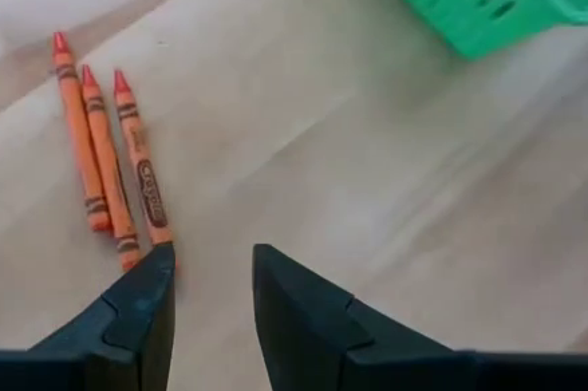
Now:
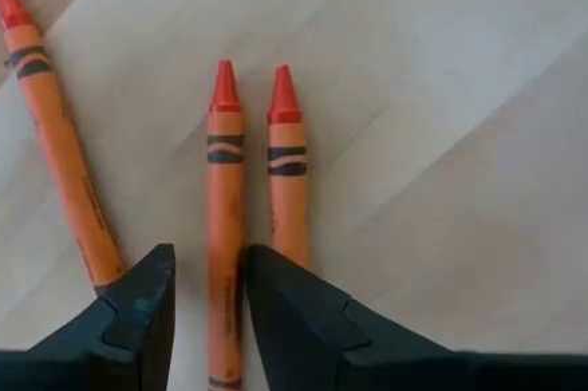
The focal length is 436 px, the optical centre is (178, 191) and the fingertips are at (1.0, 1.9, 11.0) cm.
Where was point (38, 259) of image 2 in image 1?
[40, 186]
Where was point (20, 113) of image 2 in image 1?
[56, 99]
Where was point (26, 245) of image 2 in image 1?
[35, 178]
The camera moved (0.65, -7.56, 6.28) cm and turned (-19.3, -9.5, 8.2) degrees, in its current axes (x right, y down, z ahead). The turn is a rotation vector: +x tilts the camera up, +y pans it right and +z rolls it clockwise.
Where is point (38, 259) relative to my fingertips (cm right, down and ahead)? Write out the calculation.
Same point in image 1: (40, 186)
Lens distortion: small
Without the rotation = (40, 186) rotated by (19.3, 9.5, -8.2) degrees = (101, 52)
Shift in y = 52 − 259 = -207 px
Pixels from centre = 52 − 191 = -139 px
Depth = (focal length × move down − pixels from centre × move ahead) ÷ shift = (436 × (-7.56) − (-139) × 6.28) ÷ (-207) = (-3296.16 − (-872.92)) ÷ (-207) = -2423.24 ÷ (-207) = 11.7 cm
Right of the camera = (x − centre x) × depth ÷ focal length = (38 − 178) × 11.7 ÷ 436 = -3.8 cm
Down from the camera = (y − centre y) × depth ÷ focal length = (259 − 191) × 11.7 ÷ 436 = 1.8 cm
From the fingertips = (right, down, depth) − fingertips = (-3.8, 1.8, 11.7) − (1.0, 1.9, 11.0) = (-4.8, -0.1, 0.7) cm
Would closing now pinch that exact spot? maybe
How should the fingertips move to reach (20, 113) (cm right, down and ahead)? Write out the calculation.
Same point in image 1: (56, 99)
Lens distortion: small
Without the rotation = (56, 99) rotated by (19.3, 9.5, -8.2) degrees = (97, -50)
Shift in y = -50 − 113 = -163 px
Pixels from centre = -50 − 191 = -241 px
Depth = (focal length × move down − pixels from centre × move ahead) ÷ shift = (436 × (-7.56) − (-241) × 6.28) ÷ (-163) = (-3296.16 − (-1513.48)) ÷ (-163) = -1782.68 ÷ (-163) = 10.9 cm
Right of the camera = (x − centre x) × depth ÷ focal length = (20 − 178) × 10.9 ÷ 436 = -4.0 cm
Down from the camera = (y − centre y) × depth ÷ focal length = (113 − 191) × 10.9 ÷ 436 = -2.0 cm
From the fingertips = (right, down, depth) − fingertips = (-4.0, -2.0, 10.9) − (1.0, 1.9, 11.0) = (-5.0, -3.9, -0.1) cm
Would closing now pinch that exact spot? no
